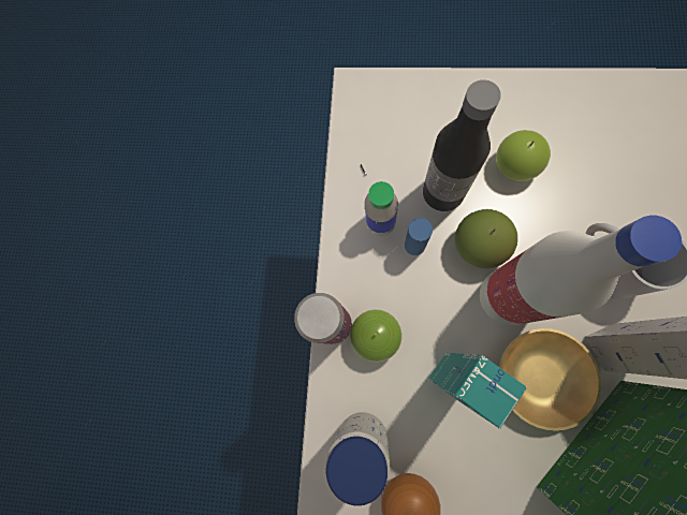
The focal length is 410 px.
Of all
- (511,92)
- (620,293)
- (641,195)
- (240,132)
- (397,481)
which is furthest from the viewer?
(240,132)

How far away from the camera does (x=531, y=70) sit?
0.62m

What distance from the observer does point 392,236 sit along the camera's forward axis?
22.86 inches

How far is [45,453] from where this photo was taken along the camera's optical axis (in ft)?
4.20

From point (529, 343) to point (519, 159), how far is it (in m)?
0.24

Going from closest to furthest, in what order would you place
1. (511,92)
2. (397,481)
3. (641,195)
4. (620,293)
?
1. (397,481)
2. (620,293)
3. (641,195)
4. (511,92)

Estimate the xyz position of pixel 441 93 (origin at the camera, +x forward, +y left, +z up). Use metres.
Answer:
(0.622, -0.149, 0.248)

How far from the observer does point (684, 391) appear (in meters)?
0.41

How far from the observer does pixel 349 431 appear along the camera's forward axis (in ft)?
1.34

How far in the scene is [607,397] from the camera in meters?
0.51

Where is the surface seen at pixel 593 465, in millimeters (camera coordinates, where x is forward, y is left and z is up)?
(438, -266, -222)

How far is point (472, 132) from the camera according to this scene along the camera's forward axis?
0.40 m

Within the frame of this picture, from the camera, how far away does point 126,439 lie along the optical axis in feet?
4.16

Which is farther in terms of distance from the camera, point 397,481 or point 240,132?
point 240,132

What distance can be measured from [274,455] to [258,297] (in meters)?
0.48

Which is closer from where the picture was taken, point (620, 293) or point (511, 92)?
point (620, 293)

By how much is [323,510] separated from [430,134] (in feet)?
1.74

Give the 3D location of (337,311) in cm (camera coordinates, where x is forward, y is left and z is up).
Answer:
(43.0, 0.6, -5.7)

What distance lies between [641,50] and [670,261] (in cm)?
131.7

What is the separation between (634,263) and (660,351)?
19.7 centimetres

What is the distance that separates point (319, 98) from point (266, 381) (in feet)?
3.23

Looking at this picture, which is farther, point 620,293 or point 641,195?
point 641,195

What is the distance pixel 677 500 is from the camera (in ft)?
1.05
